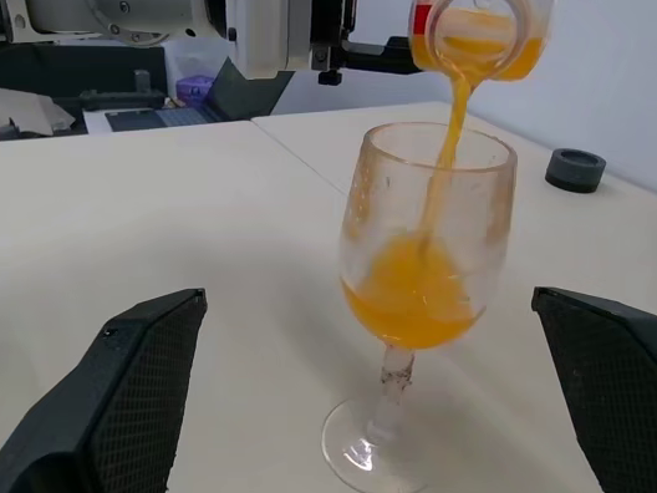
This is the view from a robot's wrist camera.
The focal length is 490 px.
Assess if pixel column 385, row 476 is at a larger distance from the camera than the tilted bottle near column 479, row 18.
yes

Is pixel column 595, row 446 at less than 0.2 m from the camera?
yes

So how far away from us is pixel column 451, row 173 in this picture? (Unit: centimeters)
Maybe 17.8 cm.

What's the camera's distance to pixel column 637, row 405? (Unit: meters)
0.071 m.

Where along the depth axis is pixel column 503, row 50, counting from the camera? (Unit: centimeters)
19.9 cm from the camera.

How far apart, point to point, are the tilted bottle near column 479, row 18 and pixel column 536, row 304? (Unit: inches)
They're about 5.4 in apart.

